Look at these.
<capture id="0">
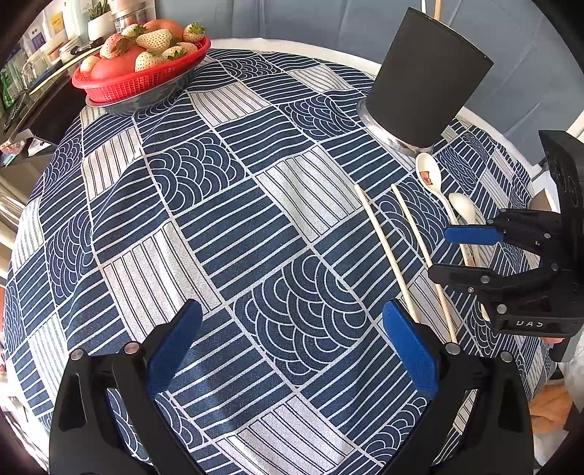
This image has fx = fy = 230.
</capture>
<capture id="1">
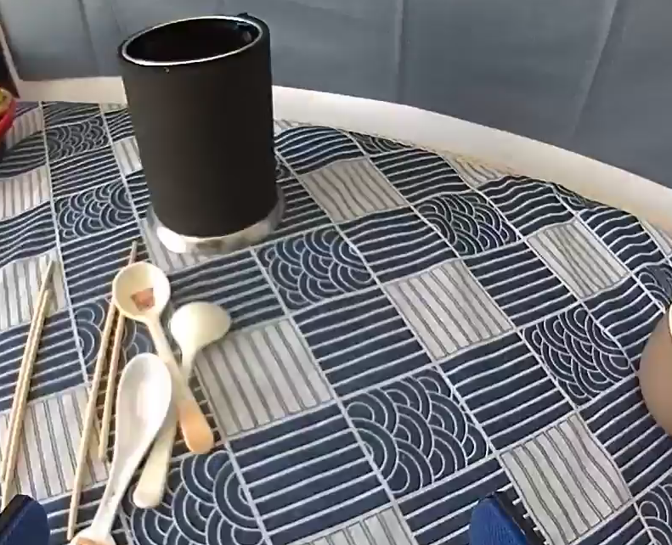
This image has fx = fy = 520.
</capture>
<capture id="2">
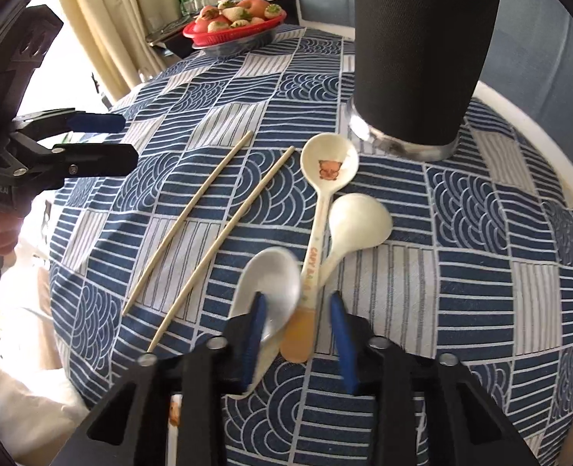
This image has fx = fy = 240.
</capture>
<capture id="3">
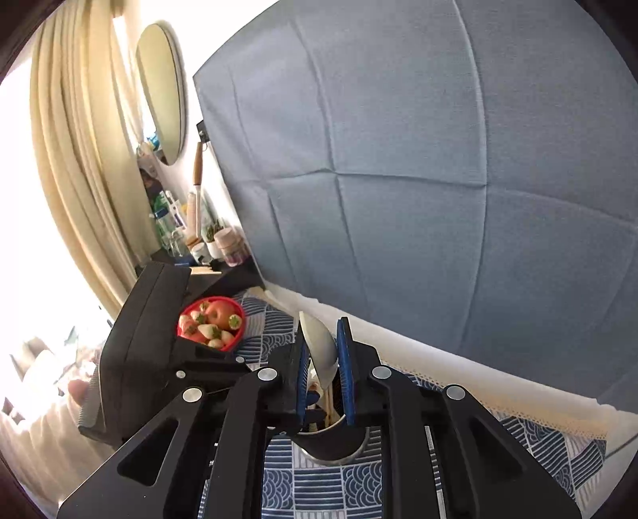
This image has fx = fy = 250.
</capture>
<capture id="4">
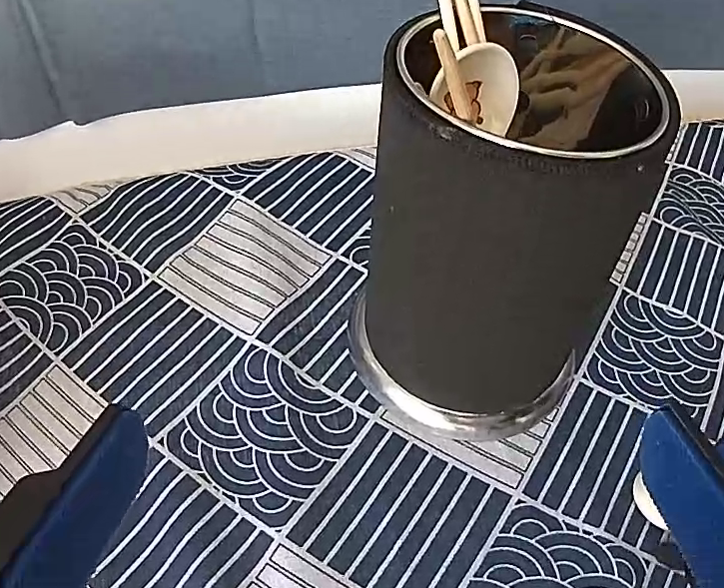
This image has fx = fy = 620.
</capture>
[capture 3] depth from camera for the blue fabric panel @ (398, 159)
26.3 cm

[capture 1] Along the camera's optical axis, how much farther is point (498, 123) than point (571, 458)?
24.8 cm

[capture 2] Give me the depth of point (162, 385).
6.1 cm

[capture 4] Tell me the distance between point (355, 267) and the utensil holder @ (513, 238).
16.7 cm

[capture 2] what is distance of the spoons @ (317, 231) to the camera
14.1 cm

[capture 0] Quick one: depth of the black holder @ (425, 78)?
14.6 cm

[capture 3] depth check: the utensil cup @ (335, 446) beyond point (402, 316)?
Nope

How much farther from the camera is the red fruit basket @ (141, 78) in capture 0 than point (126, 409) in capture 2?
8.9 cm

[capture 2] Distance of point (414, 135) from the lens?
15.7 cm

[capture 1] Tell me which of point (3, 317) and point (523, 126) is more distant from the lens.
Point (523, 126)

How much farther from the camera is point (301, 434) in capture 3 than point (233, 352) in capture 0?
7.4 cm

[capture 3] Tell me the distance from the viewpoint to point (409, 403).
6.3 cm

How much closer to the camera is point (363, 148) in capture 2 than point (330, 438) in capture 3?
3.1 cm

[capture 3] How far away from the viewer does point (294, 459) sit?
29.8 cm

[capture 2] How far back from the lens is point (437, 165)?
16.4 cm

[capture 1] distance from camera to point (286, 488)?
28.0 cm

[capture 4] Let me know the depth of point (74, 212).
36.1 cm

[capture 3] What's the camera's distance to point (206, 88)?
41.3 cm

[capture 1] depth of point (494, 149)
54.3 cm

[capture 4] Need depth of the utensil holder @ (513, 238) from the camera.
19.1 cm

